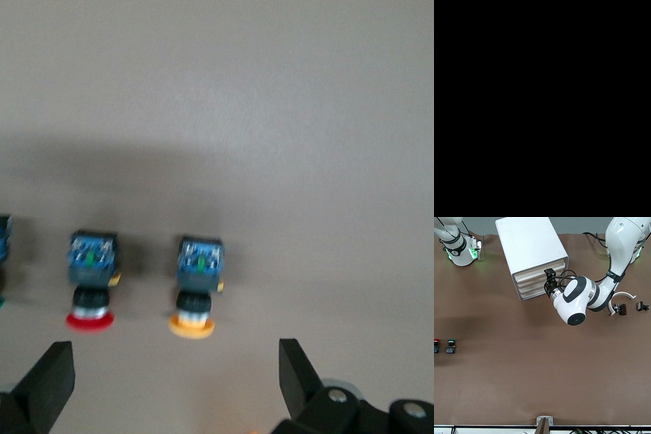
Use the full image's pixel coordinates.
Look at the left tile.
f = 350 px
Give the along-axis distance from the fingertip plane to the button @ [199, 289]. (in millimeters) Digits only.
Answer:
117
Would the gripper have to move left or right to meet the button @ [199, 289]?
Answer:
right
